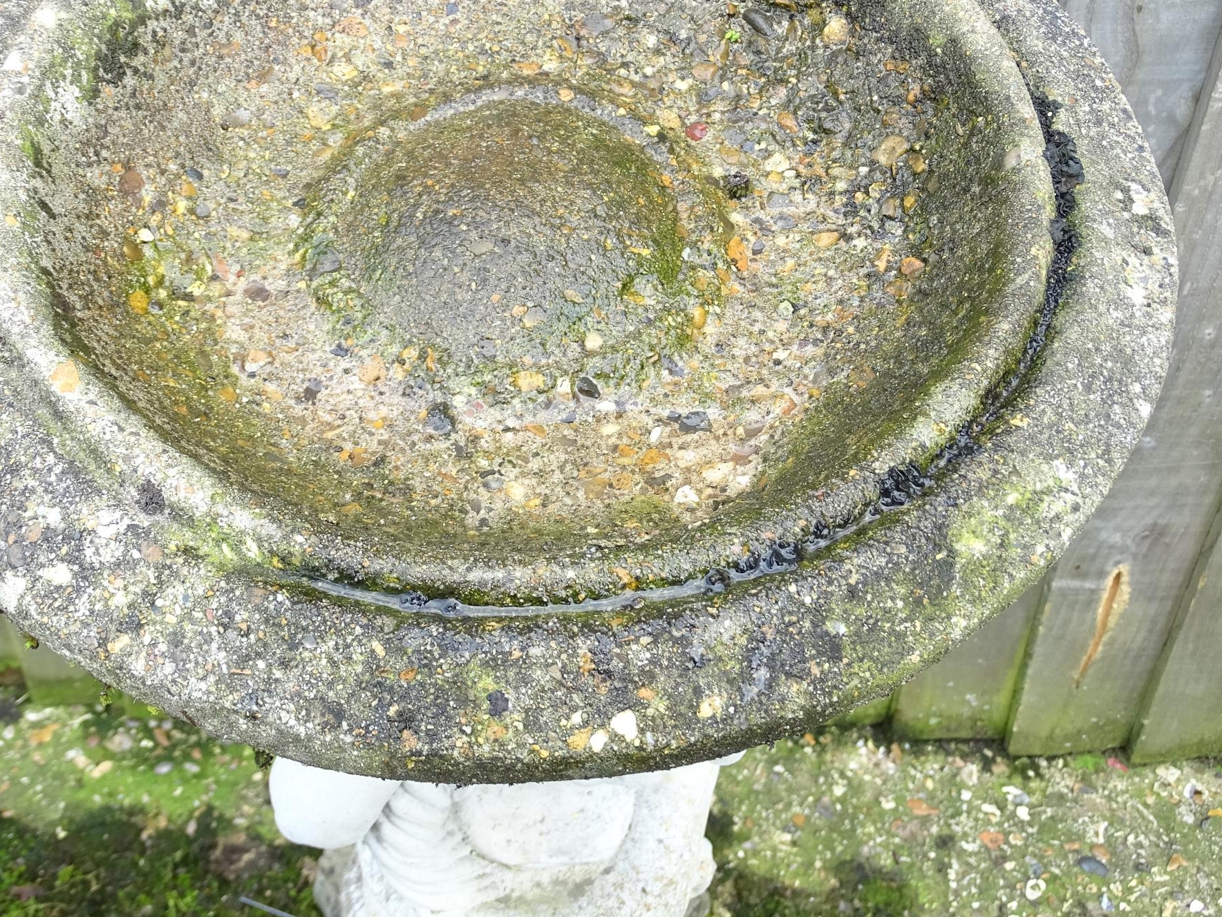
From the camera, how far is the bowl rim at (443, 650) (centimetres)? 44.8 cm
